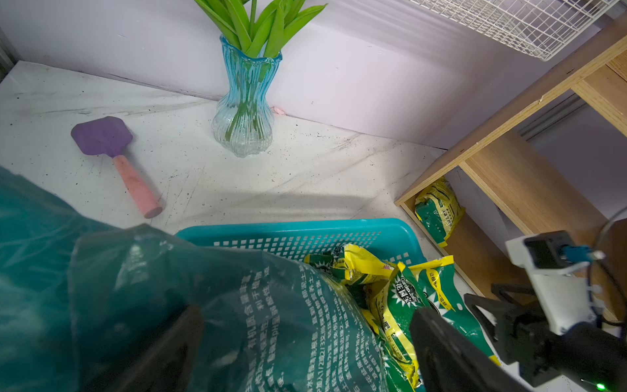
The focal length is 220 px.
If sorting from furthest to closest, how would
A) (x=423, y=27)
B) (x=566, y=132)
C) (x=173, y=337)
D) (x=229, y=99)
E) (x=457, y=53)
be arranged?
(x=566, y=132)
(x=457, y=53)
(x=423, y=27)
(x=229, y=99)
(x=173, y=337)

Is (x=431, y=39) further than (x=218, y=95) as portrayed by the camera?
No

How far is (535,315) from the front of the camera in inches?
9.81

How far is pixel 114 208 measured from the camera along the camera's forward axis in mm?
326

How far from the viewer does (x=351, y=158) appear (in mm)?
545

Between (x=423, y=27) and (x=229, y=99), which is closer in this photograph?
(x=229, y=99)

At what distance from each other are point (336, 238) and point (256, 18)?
293mm

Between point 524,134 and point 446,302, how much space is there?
66.2 cm

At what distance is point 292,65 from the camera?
42.8 centimetres

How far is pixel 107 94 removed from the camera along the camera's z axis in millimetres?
402

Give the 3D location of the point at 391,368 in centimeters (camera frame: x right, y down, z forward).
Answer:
(8.5, 17.8, 24.7)

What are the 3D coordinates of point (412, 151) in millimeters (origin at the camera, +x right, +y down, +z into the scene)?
(283, -120, 641)

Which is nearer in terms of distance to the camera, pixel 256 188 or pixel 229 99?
pixel 229 99

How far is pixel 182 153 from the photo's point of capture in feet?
1.31

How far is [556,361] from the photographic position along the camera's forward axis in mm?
235

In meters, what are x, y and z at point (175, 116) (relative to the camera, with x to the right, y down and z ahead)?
(-0.271, -0.148, 0.429)

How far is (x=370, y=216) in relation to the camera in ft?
1.59

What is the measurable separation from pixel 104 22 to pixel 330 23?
36.8 centimetres

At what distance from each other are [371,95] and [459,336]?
0.50m

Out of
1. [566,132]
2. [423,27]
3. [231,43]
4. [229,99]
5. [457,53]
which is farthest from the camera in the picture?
[566,132]

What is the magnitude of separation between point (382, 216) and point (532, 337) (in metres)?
0.29

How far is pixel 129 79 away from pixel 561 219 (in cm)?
84.4

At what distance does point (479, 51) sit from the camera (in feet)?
1.42
